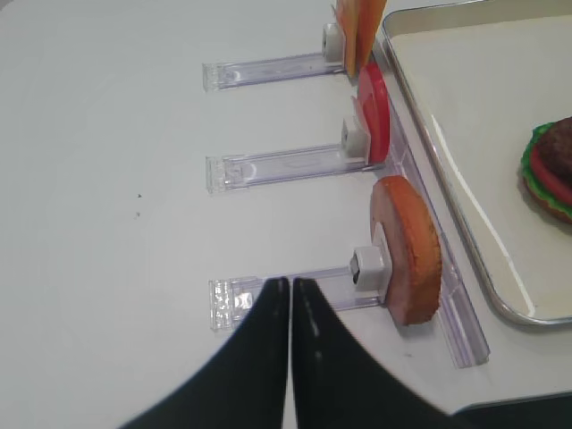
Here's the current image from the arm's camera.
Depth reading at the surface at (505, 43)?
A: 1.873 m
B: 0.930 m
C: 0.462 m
C
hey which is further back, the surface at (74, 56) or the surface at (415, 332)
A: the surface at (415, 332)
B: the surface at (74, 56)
B
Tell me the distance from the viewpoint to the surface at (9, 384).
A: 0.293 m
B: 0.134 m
A
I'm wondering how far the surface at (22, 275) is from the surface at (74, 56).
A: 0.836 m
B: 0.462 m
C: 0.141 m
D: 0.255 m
D
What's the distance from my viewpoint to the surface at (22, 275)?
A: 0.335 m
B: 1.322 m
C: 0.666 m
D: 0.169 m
A
